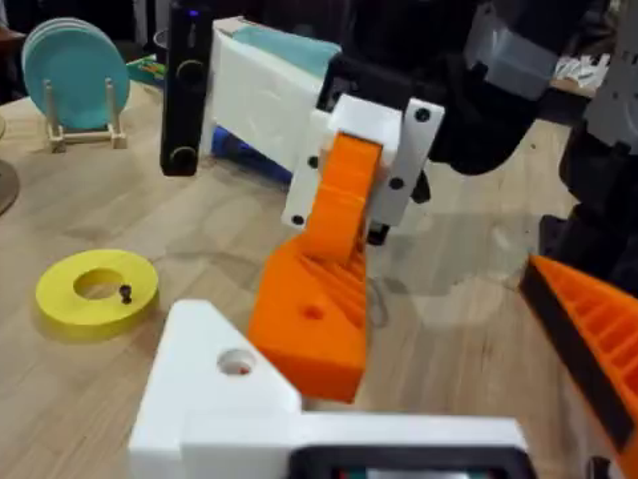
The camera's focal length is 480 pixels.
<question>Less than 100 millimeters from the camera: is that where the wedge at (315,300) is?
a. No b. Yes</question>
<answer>a</answer>
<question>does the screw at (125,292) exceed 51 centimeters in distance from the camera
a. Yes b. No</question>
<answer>b</answer>
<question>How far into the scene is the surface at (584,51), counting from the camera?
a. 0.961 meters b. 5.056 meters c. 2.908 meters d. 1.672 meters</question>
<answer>d</answer>
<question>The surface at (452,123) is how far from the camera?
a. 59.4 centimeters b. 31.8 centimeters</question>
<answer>b</answer>
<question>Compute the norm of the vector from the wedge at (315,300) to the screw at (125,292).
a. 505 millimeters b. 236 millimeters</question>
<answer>b</answer>
